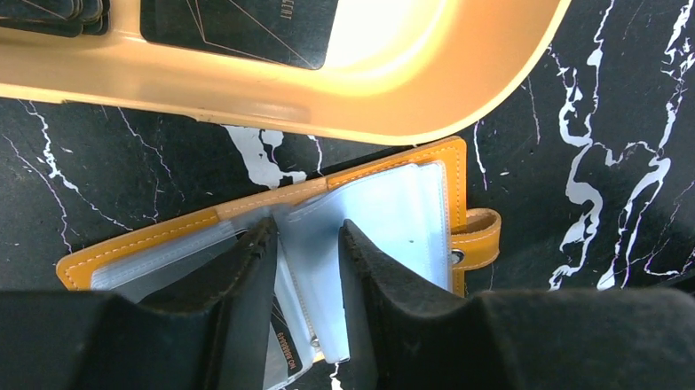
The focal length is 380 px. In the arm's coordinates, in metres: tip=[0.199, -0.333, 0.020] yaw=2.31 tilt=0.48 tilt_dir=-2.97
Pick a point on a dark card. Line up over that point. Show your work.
Dark card: at (244, 11)
Going straight down, the gripper lands at: (305, 225)
Offset right in the picture ≈ -0.018 m
Offset up in the picture ≈ 0.078 m
Picture right, in the arm's axes = (cos(yaw), sin(yaw)) = (cos(2.31), sin(2.31)) = (-0.674, 0.739)
Picture up, in the arm's axes = (-sin(yaw), cos(yaw)) = (-0.739, -0.674)
Move = offset right × picture right + offset up × picture up = -0.018 × (-0.674, 0.739) + 0.078 × (-0.739, -0.674) = (-0.046, -0.066) m
Target = tip + move = (0.199, -0.333) + (-0.046, -0.066) = (0.153, -0.399) m
Distance to move = √((-0.046)² + (-0.066)²) = 0.080 m
Lined up already (within 0.02 m)? 0.080 ≥ 0.02, so no
